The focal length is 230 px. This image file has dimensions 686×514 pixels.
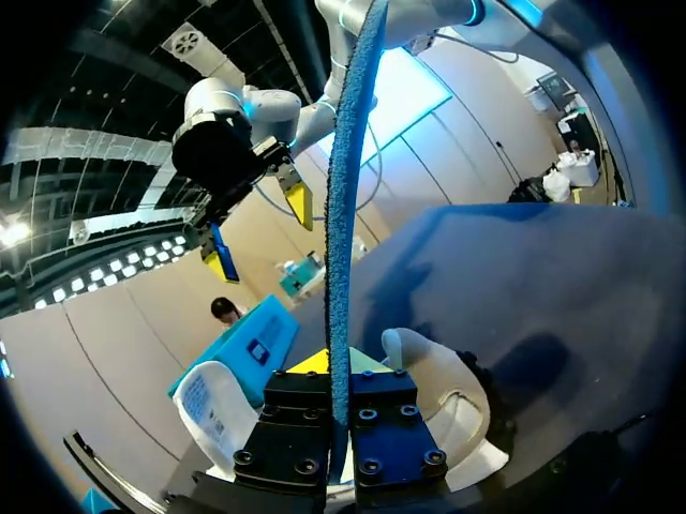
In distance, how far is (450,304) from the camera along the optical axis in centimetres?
28.3

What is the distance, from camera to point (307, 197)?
183mm

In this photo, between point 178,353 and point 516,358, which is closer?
point 516,358

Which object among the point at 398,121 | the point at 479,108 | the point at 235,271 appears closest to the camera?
the point at 235,271

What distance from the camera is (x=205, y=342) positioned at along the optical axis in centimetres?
191.9

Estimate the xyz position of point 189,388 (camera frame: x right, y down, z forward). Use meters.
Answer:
(-0.090, 0.075, 0.097)

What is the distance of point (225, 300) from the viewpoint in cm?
165.9

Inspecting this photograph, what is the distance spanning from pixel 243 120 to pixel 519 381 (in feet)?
1.343

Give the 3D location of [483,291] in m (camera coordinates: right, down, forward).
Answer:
(0.184, 0.038, 0.250)

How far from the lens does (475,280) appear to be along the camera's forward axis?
0.931 feet

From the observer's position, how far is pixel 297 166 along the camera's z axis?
2138mm

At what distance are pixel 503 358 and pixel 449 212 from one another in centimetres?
57.4

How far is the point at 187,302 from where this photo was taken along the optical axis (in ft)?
6.467

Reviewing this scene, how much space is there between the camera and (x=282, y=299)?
8.820ft

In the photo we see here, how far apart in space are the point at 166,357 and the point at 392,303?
2084mm

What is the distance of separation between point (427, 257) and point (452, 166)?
1.844 metres

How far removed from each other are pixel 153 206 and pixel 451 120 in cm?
709.2

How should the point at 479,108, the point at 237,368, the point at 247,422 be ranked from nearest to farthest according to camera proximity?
the point at 247,422 → the point at 237,368 → the point at 479,108

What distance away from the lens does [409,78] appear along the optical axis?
1111 millimetres

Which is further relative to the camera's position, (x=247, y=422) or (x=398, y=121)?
(x=398, y=121)

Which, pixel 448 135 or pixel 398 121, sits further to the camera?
pixel 448 135

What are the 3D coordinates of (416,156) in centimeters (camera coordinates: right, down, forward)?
(70.2, -98.5, 187.1)

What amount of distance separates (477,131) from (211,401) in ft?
8.282
